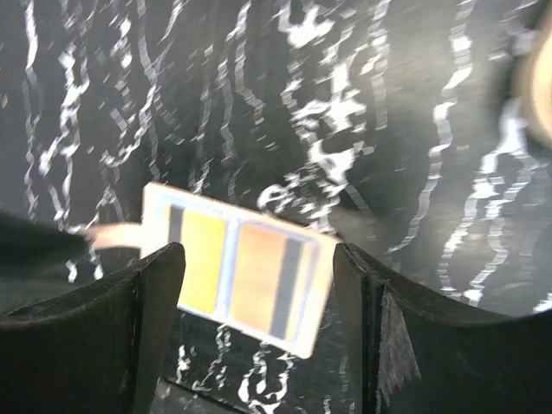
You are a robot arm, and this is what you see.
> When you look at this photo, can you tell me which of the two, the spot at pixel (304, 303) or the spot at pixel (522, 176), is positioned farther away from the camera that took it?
The spot at pixel (304, 303)
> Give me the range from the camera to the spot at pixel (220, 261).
10.5 inches
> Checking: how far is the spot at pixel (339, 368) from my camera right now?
10.5 inches
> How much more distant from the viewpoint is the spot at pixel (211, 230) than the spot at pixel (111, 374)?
7.3 inches
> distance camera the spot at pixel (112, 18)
9.7 inches
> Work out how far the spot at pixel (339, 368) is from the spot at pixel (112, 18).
12.4 inches
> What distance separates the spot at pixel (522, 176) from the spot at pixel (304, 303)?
6.3 inches
